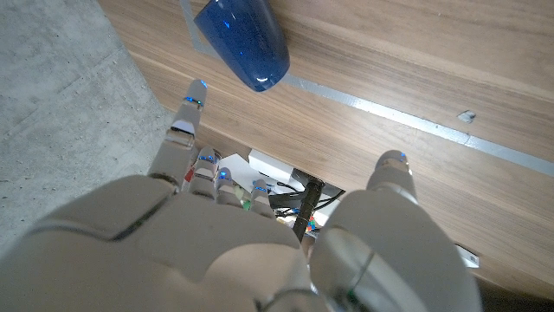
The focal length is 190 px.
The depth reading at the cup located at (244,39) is 21.6 centimetres.
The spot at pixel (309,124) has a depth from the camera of 37.4 centimetres.
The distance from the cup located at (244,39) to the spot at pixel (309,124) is 19.8 centimetres.
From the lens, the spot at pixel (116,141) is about 51.9 centimetres away.
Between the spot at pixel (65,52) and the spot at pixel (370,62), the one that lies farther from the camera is the spot at pixel (65,52).
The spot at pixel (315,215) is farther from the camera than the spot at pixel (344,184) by 19.9 centimetres.
